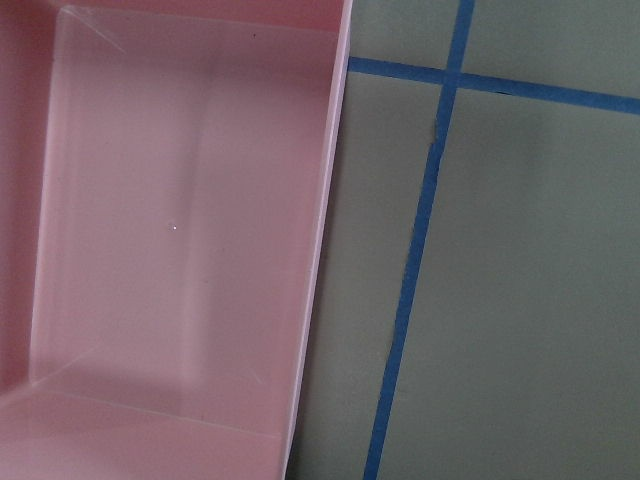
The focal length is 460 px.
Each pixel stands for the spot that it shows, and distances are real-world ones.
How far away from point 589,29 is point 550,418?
0.27 m

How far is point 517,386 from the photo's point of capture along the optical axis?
33.7cm

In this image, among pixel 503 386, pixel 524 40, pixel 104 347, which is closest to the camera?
pixel 524 40

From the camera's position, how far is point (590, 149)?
317 millimetres

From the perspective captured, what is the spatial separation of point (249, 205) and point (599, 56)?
0.26 metres

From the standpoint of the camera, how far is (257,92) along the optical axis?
1.111 feet

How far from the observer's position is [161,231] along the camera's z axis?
0.36m

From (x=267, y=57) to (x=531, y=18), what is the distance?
0.18 meters

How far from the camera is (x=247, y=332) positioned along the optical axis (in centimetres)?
35.6

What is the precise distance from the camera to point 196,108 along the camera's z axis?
34.5 centimetres

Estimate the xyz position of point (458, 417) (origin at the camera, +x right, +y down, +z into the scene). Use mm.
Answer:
(102, 133, 344)

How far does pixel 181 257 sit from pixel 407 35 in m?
0.23

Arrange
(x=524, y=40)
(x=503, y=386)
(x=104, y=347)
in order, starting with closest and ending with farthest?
(x=524, y=40) < (x=503, y=386) < (x=104, y=347)

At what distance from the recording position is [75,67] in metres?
0.35

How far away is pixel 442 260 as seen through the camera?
0.34 meters

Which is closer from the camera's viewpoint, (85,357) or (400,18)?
(400,18)

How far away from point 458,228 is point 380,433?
0.17 metres

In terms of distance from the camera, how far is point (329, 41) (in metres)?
0.33

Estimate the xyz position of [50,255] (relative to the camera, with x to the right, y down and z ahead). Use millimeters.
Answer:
(-216, 14, 368)

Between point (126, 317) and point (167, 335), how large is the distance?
0.04m

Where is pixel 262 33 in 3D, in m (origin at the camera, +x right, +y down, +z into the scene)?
(-0.042, -0.148, 0.334)

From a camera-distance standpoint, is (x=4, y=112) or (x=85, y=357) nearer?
(x=4, y=112)
